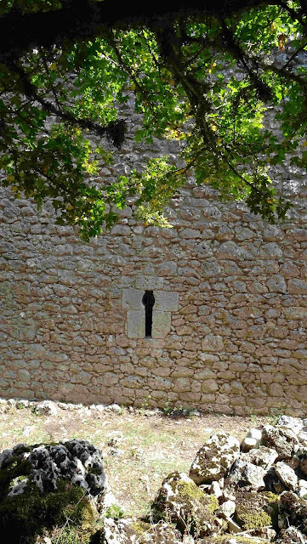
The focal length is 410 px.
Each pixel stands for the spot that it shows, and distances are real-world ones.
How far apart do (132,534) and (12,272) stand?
4659mm

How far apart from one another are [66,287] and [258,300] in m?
2.85

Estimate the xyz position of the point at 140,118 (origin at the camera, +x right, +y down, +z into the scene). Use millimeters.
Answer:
(-187, -2252, 5992)

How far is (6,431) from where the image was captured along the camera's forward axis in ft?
17.8

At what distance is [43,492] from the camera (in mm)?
2654

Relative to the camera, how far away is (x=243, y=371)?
19.3 ft

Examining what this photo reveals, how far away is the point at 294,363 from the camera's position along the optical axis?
227 inches

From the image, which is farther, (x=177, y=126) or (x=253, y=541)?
(x=177, y=126)

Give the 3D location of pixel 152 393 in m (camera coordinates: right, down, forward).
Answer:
(-0.01, 1.81, 6.07)

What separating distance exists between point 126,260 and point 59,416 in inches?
96.9

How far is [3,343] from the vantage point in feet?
20.8

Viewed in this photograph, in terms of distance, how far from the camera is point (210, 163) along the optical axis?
140 inches

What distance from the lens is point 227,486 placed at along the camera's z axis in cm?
324

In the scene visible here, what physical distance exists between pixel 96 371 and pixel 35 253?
2017mm

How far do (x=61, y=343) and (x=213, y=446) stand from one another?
3276 mm

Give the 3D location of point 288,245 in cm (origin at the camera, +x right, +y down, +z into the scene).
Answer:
(192, -38, 579)

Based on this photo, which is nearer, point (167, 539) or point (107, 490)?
point (167, 539)

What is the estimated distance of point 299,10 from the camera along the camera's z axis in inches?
87.4

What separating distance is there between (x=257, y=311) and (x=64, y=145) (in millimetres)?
3783

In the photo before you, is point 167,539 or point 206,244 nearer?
point 167,539

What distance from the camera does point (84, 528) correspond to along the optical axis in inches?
97.6

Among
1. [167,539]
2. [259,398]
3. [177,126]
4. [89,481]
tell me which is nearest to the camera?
[167,539]

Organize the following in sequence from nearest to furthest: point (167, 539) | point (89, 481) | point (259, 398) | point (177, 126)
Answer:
point (167, 539) < point (89, 481) < point (177, 126) < point (259, 398)
